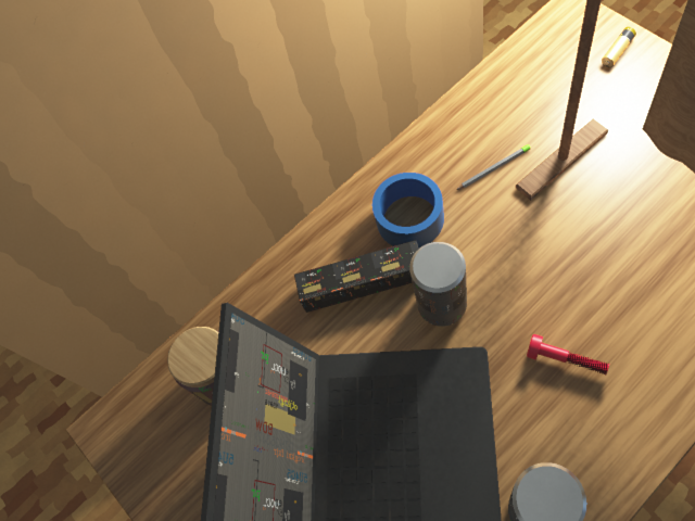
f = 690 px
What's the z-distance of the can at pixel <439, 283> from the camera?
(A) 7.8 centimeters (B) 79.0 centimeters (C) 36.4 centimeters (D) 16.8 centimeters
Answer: B
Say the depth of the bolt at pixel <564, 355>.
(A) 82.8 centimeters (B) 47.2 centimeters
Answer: A
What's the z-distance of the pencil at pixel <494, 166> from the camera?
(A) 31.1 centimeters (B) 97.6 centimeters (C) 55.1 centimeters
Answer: B
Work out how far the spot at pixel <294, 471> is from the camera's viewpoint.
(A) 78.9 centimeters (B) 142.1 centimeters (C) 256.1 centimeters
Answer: A
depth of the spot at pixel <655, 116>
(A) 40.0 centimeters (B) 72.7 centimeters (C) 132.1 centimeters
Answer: B
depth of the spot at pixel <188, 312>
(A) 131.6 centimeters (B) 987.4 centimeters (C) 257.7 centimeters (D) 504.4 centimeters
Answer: A
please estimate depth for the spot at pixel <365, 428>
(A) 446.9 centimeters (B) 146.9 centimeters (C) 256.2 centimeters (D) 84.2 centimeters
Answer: D
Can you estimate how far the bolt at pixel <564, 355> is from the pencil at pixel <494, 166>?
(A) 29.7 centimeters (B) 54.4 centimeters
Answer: A
